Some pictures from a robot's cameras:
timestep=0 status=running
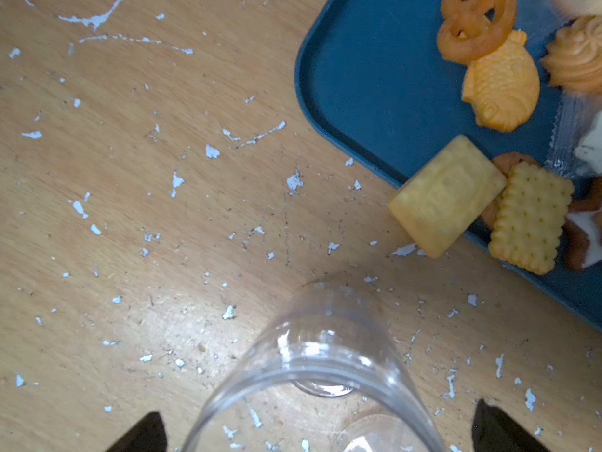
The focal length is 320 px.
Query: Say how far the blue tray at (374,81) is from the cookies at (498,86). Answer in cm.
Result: About 6.3 centimetres.
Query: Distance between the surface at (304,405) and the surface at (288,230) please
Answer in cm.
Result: About 9.3 centimetres.
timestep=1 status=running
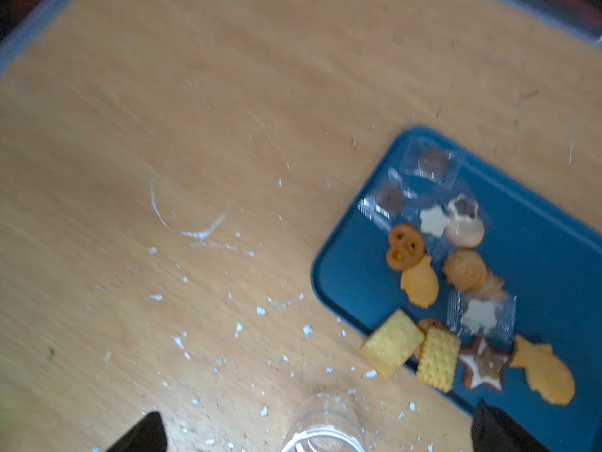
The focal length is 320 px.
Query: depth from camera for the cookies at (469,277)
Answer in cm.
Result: About 30.5 centimetres.
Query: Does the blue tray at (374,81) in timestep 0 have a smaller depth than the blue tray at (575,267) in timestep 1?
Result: Yes.
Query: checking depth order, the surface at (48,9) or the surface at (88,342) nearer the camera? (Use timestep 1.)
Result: The surface at (88,342).
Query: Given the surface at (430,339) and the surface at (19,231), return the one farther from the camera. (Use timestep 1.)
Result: The surface at (19,231).
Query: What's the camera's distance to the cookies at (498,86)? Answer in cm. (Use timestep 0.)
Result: About 16.4 centimetres.
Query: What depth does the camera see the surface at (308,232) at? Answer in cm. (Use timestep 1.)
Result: About 34.2 centimetres.
